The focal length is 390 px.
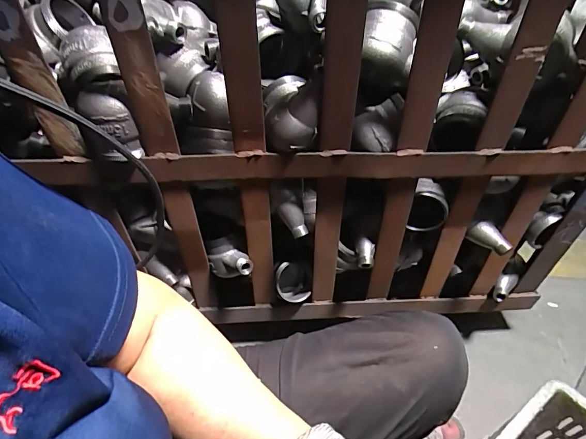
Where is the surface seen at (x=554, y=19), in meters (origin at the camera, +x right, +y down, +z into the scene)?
(0.255, -0.195, 0.376)

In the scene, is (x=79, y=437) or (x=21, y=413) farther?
(x=79, y=437)

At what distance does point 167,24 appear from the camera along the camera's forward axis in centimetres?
49.7

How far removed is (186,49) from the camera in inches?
20.29

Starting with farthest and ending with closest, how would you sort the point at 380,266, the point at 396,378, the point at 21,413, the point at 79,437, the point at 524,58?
the point at 380,266 → the point at 524,58 → the point at 396,378 → the point at 79,437 → the point at 21,413

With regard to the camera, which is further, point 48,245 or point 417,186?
point 417,186

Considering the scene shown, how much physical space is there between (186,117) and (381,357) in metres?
0.38

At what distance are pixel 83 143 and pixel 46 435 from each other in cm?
38.5

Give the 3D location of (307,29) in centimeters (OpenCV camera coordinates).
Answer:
(2.0, -25.3, 51.2)

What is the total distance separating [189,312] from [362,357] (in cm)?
16.5

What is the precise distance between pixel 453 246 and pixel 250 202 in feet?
1.14

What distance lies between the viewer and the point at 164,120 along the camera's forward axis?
0.46 m

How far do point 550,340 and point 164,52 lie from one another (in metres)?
0.93

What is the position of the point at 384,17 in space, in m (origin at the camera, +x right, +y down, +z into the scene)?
(0.109, -0.242, 0.461)

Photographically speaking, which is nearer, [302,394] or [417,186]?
[302,394]

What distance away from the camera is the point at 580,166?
1.701 ft

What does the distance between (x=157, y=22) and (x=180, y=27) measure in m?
0.03

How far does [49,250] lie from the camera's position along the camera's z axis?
0.20 meters

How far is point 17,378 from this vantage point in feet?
0.50

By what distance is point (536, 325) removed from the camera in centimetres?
85.5

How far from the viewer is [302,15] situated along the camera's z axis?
484mm

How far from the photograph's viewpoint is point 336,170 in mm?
524

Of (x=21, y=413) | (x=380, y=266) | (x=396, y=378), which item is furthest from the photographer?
(x=380, y=266)
